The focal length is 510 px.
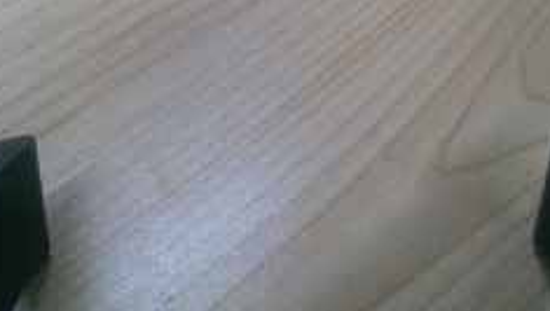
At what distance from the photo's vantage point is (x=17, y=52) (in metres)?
0.112

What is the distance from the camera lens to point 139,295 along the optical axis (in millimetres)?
95

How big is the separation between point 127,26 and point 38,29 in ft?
0.070

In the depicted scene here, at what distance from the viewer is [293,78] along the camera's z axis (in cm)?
11.4

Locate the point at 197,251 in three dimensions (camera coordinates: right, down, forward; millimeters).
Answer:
(-15, 18, 98)

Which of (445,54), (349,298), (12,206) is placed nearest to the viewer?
(12,206)

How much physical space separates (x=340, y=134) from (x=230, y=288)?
39 mm

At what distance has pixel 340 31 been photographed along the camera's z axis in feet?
0.392

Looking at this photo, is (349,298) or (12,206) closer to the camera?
(12,206)

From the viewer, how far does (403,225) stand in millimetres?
103

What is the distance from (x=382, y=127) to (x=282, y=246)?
0.034 m

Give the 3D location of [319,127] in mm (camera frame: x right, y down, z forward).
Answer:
(9, -6, 110)

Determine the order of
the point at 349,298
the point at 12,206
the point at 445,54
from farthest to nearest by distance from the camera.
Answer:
the point at 445,54, the point at 349,298, the point at 12,206

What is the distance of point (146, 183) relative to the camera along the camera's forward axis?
10.3 centimetres

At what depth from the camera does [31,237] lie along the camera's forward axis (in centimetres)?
7.9

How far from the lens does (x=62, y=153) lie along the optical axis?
104mm

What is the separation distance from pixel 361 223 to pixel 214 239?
0.029m

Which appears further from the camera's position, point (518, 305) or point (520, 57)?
point (520, 57)

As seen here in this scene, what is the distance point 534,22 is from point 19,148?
116 mm

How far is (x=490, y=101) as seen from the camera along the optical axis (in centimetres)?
11.5

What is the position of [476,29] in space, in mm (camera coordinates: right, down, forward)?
(47, -30, 122)

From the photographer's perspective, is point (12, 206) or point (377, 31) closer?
point (12, 206)
